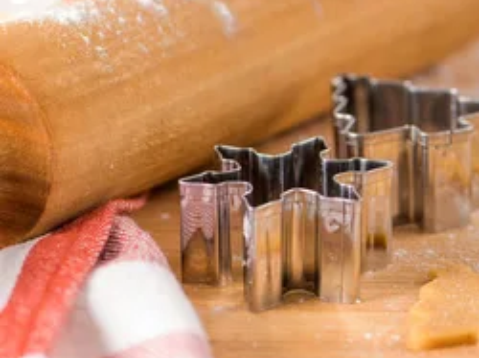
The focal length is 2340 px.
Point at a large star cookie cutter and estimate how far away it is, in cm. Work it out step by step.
Pixel: (286, 223)
Edges: (181, 228), (391, 217)
Span in the image = √((391 − 181)² + (228 − 217)²) = 210 px
Physical span ≈ 4.3 cm
Distance = focal length × physical span / span in the image = 2340 × 4.3 / 210 = 47.9 cm
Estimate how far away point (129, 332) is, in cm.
44.7
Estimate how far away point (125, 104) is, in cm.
49.7
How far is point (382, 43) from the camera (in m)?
0.580
